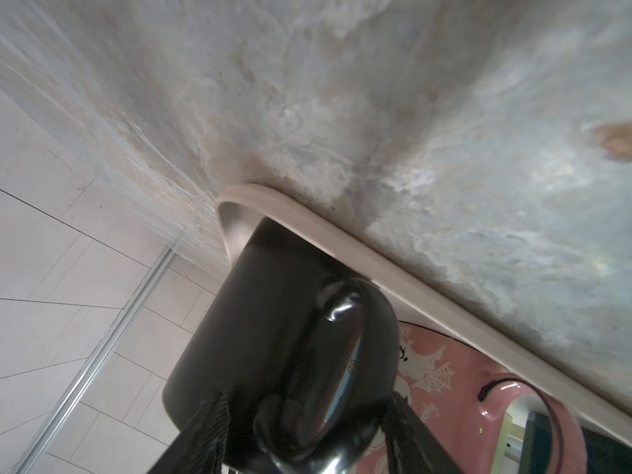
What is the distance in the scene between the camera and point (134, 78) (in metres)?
0.104

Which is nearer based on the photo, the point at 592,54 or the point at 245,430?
the point at 592,54

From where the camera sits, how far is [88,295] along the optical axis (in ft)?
1.722

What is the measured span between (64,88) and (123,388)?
31.56 inches

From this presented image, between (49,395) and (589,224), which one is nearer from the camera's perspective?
(589,224)

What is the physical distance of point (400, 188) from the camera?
0.084 m

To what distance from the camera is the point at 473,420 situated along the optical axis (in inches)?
6.10

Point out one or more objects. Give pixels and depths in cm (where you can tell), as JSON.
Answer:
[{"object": "mug", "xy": [266, 328], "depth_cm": 11.1}, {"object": "glossy handle", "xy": [332, 369]}]

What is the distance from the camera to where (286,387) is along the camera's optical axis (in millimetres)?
104

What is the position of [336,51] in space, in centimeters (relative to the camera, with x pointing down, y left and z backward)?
(-3.6, -0.4, -5.9)

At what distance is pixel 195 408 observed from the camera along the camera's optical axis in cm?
10.0

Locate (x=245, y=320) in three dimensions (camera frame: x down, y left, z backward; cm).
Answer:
(3.4, 3.1, -11.3)

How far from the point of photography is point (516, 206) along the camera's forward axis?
69 millimetres

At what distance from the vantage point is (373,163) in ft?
0.265

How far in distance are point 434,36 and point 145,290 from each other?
86.1 centimetres

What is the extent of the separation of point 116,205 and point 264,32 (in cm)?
54.5

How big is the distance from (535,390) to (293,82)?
0.567ft

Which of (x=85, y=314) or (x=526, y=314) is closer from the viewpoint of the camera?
(x=526, y=314)
